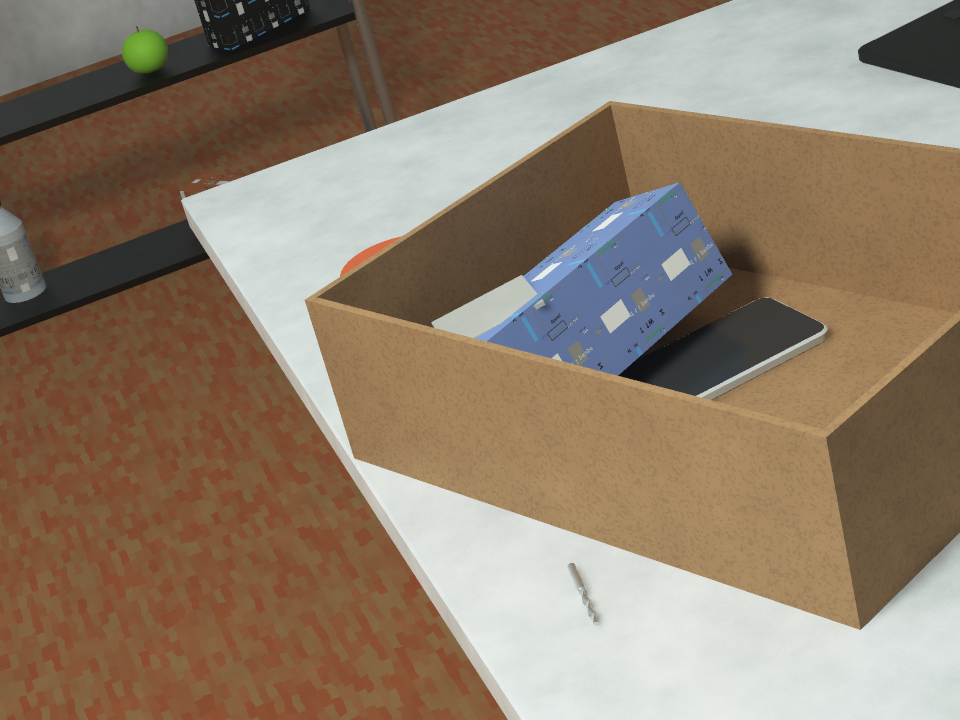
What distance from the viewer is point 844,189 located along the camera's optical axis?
4.299 ft

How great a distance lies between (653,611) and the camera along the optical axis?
1.103 meters

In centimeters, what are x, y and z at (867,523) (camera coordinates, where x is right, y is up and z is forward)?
(19.8, -8.4, 103.3)

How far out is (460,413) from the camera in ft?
3.962

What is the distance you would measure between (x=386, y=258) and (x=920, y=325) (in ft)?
1.135

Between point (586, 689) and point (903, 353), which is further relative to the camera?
point (903, 353)

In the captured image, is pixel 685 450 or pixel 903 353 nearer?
pixel 685 450

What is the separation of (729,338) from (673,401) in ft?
0.886

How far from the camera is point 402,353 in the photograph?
3.999 feet

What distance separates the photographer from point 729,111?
1671mm

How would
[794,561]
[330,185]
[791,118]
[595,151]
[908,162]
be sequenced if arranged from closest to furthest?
[794,561] → [908,162] → [595,151] → [791,118] → [330,185]

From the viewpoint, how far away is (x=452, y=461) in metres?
1.241

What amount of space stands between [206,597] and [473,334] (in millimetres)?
1236

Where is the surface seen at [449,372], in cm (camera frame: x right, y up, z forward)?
(-1.8, -0.7, 119.4)

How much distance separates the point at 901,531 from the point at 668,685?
0.147 meters

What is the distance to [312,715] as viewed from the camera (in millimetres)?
2151

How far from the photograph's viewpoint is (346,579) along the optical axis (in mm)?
2361
